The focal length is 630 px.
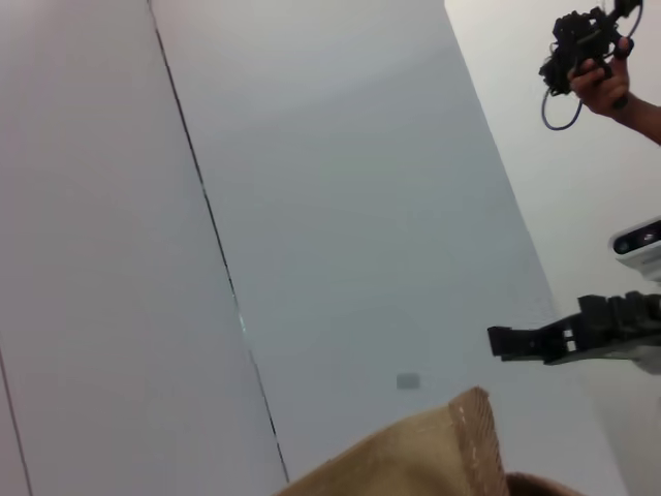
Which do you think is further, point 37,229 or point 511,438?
point 511,438

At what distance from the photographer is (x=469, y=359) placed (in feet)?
2.74

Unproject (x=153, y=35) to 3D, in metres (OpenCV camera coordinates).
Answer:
(-0.273, -0.345, 1.016)

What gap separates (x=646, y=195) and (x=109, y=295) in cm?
196.3

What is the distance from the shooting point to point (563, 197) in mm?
2246

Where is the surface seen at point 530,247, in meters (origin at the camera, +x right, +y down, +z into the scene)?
(0.268, -0.004, 0.822)

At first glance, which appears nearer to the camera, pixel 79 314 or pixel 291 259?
pixel 79 314

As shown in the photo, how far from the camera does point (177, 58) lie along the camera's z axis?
1016 millimetres

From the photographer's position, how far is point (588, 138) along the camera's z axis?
7.333ft

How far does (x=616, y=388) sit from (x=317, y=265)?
1.52m

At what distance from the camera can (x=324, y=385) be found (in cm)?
90.0

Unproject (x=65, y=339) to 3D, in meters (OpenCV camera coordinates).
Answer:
(-0.275, 0.094, 0.676)

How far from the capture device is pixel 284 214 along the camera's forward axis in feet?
3.07

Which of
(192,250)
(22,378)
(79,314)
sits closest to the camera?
(22,378)

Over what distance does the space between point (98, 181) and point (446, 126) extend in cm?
46.4

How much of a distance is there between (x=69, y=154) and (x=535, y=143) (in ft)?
6.17

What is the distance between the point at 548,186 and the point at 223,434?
1.77 m

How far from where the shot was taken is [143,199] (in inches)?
34.09

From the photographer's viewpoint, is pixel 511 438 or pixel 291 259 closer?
pixel 511 438

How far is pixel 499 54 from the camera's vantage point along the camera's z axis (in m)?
2.35

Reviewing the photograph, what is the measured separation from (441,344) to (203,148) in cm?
47.2

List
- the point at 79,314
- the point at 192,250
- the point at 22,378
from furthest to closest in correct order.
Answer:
the point at 192,250 → the point at 79,314 → the point at 22,378

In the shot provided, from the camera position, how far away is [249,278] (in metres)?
0.95
